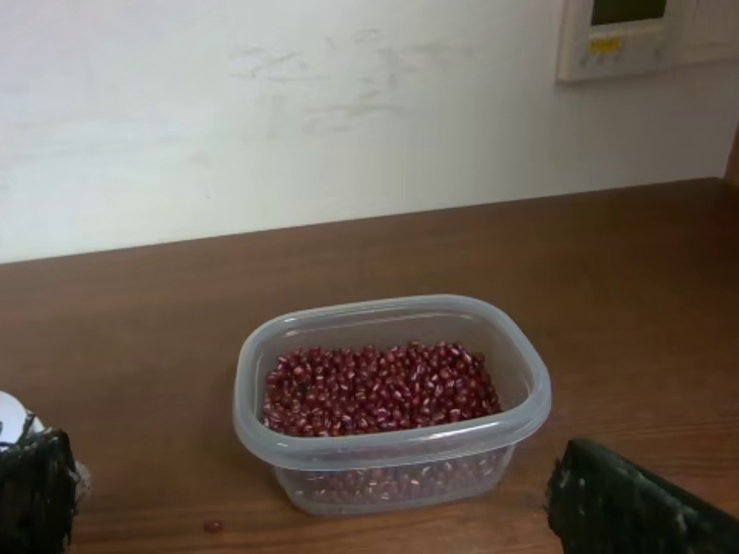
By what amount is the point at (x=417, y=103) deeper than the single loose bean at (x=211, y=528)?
The point at (x=417, y=103) is farther by 0.310 m.
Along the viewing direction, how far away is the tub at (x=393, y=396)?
0.299 m or so.
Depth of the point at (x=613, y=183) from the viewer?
0.670 m.
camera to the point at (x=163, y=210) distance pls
It's roughly 0.582 m from the lens.
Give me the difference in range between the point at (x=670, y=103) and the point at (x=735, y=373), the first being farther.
My estimate is 0.265 m.
